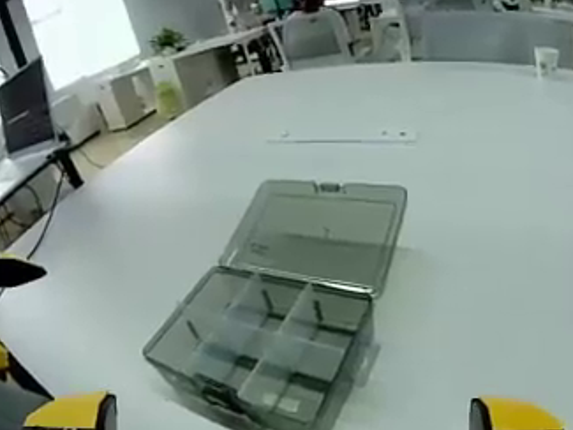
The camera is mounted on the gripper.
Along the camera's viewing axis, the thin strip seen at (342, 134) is sixty-eight centimetres out.
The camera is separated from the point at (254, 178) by sixty-one centimetres.
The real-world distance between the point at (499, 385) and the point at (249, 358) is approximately twenty-one centimetres.
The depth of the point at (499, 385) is twenty-three centimetres.
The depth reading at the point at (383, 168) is fifty-four centimetres.
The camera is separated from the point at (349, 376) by twenty-five centimetres.
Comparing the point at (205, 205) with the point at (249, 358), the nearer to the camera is the point at (249, 358).
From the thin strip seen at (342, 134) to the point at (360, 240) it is thirty-nine centimetres.
